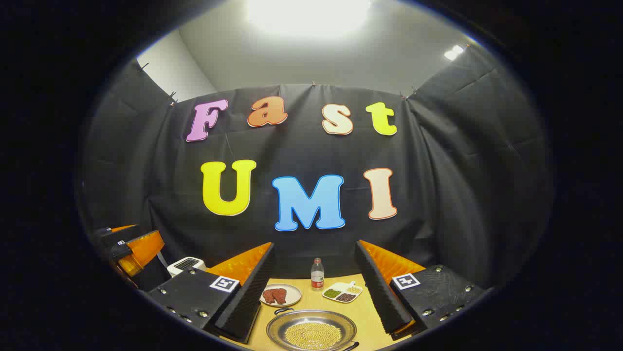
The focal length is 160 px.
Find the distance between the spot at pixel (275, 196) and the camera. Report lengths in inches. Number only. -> 28.9
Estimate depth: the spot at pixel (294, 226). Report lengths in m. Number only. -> 0.718
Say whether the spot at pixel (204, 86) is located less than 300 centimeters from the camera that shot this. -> yes
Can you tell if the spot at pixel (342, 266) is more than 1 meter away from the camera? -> no
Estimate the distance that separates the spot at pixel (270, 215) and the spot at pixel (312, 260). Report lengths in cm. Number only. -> 33.6
